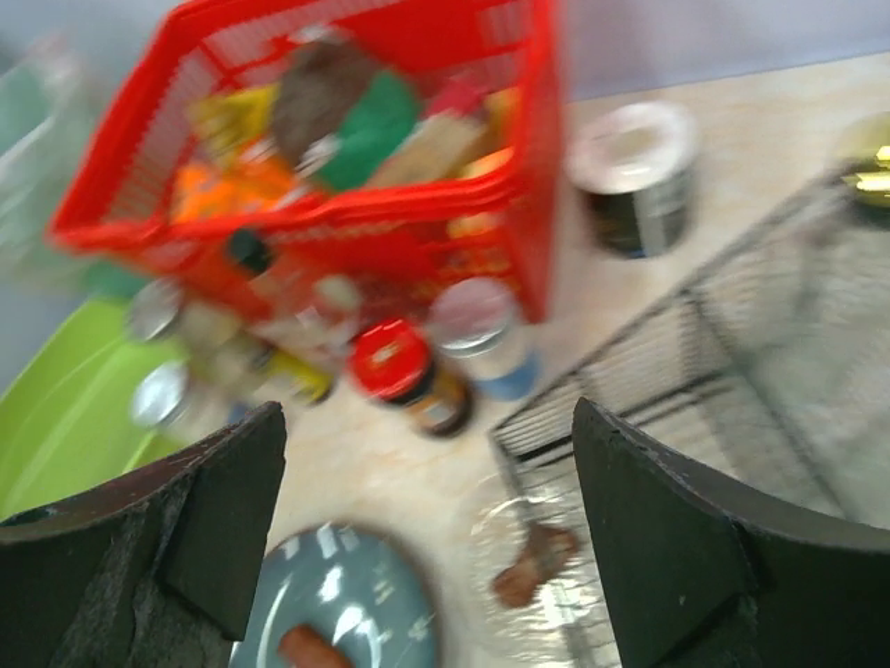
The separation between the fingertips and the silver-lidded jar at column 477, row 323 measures two hundred thirty-six millimetres.
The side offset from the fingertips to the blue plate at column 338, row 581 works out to ninety-one millimetres to the left.
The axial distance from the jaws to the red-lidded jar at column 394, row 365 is one hundred sixty-nine millimetres.
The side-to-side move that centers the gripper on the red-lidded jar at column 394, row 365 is thirty-four millimetres to the left.
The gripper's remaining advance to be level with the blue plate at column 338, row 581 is sixty-six millimetres.
